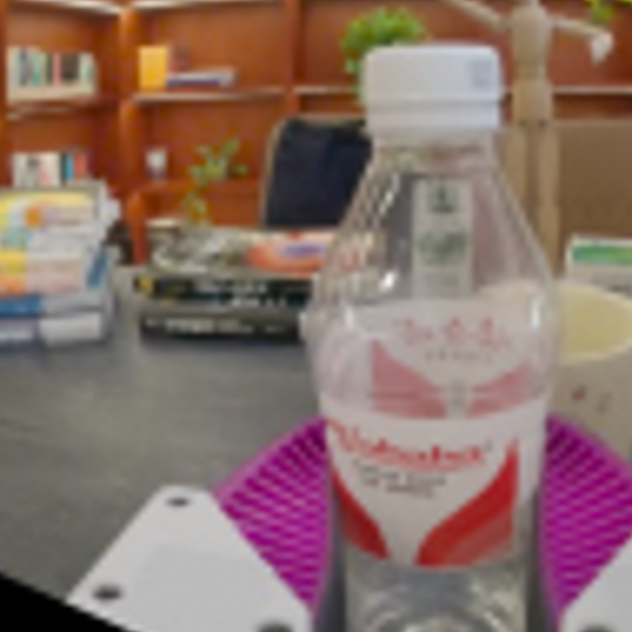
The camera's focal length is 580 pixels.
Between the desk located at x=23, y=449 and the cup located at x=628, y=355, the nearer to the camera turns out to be the cup.
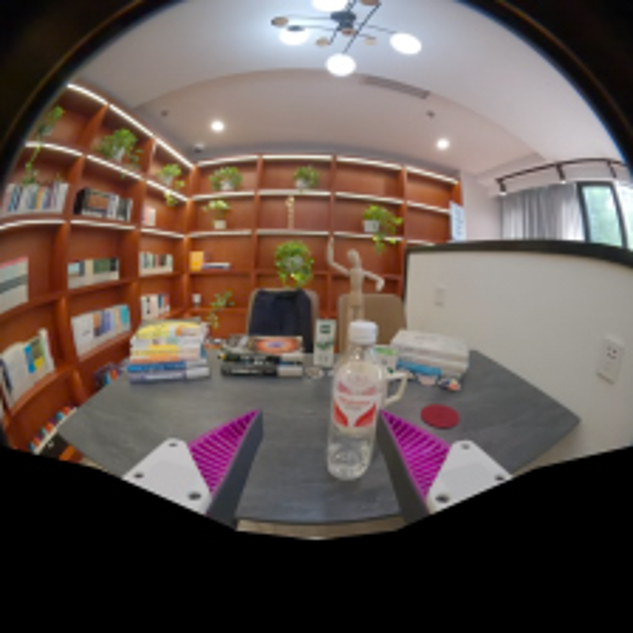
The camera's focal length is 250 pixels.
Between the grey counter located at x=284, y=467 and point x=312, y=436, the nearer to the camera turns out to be the grey counter located at x=284, y=467.
